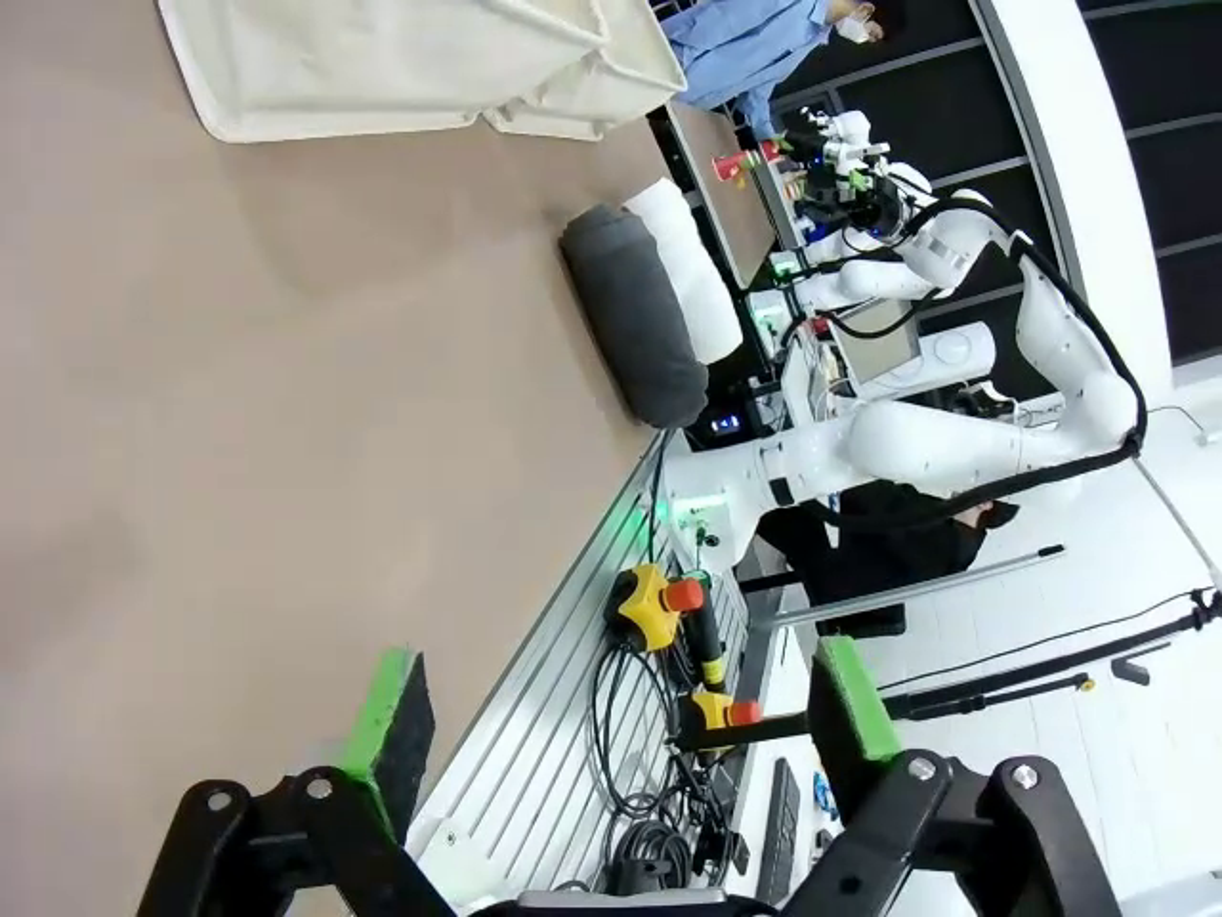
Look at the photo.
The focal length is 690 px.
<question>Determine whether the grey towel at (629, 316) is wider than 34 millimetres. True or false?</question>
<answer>True</answer>
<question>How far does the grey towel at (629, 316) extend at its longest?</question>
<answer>210 millimetres</answer>
